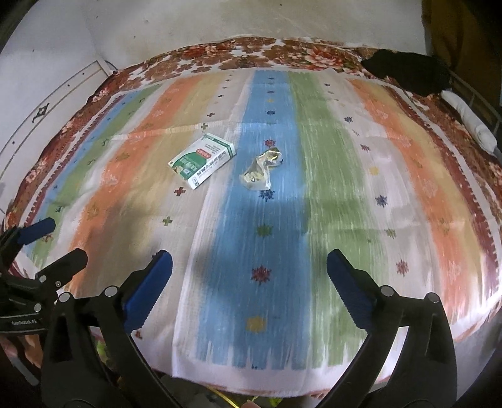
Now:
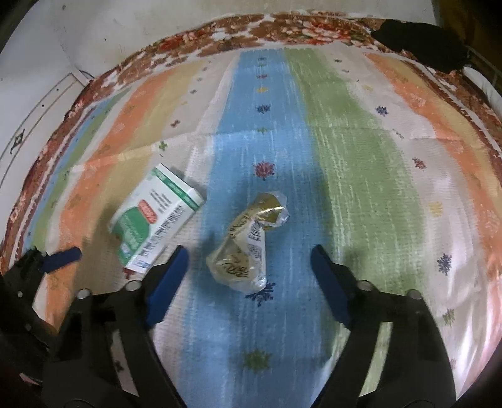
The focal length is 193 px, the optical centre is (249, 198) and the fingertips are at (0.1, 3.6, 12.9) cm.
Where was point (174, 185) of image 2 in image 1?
[221, 142]
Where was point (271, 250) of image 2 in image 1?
[272, 176]
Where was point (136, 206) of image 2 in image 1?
[194, 151]
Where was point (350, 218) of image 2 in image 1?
[316, 168]
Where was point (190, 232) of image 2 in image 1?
[226, 169]
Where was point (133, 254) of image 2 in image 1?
[193, 173]
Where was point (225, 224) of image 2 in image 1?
[247, 165]
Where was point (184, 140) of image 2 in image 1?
[220, 124]
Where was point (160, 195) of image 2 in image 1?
[212, 146]
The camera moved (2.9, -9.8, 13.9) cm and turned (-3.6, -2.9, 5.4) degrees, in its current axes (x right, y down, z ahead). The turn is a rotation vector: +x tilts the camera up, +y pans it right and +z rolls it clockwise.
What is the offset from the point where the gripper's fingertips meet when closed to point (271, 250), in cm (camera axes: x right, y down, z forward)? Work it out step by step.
Match in image 1: (272, 176)
Lens distortion: small
With the camera's turn undone = (272, 176) rotated by (3.6, 2.9, -5.4) degrees = (279, 161)
Disparity in y = 161 − 250 = -89 px
Pixels from centre = 161 − 198 = -37 px
Depth = (focal length × move down − pixels from centre × move ahead) / disparity = (193 × (-9.8) − (-37) × 13.9) / (-89) = (-1891.4 − (-514.3)) / (-89) = -1377.1 / (-89) = 15.5 cm
Right of the camera = (x − centre x) × depth / focal length = (271 − 249) × 15.5 / 193 = 1.8 cm
Down from the camera = (y − centre y) × depth / focal length = (250 − 198) × 15.5 / 193 = 4.2 cm
Offset = (right, down, depth) − fingertips = (1.8, 4.2, 15.5) − (0.1, 3.6, 12.9) = (1.7, 0.6, 2.6) cm
Between the fingers? no
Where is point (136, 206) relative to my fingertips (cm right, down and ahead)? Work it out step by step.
Match in image 1: (194, 151)
Lens distortion: too large to triangulate
Estimated depth ≈ 17.4 cm
Right of the camera ≈ -11.6 cm
Down from the camera ≈ 0.8 cm
Offset = (right, down, depth) − fingertips = (-11.6, 0.8, 17.4) − (0.1, 3.6, 12.9) = (-11.7, -2.8, 4.5) cm
Between the fingers? no
